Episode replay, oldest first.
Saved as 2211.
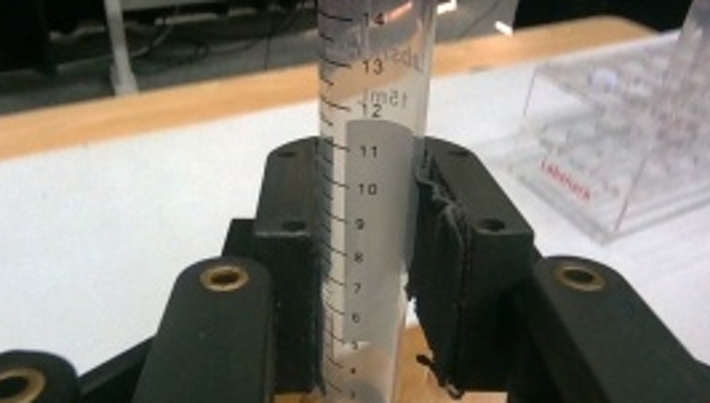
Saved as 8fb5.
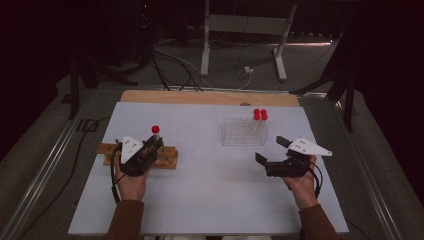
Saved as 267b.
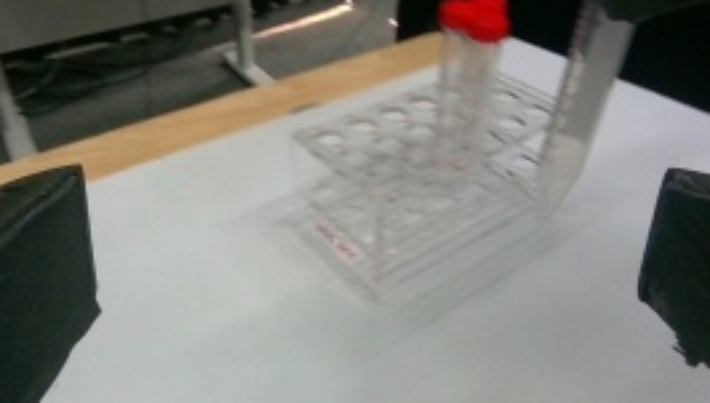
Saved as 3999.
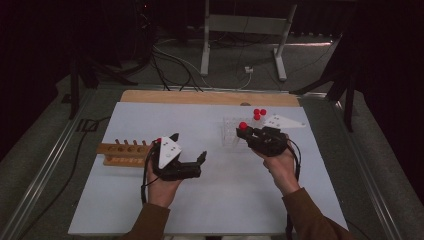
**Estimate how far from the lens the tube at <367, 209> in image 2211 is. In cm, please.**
8 centimeters

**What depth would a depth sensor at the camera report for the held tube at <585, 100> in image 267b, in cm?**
20 centimeters

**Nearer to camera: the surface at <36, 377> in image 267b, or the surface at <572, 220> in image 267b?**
the surface at <36, 377> in image 267b

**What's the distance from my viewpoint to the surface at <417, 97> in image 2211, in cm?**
8 centimeters

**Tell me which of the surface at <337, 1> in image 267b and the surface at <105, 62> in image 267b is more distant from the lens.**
the surface at <337, 1> in image 267b

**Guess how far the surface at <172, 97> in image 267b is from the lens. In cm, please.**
180 centimeters

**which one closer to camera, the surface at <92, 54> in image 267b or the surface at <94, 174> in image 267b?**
the surface at <94, 174> in image 267b

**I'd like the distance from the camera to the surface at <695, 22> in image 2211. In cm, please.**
36 centimeters

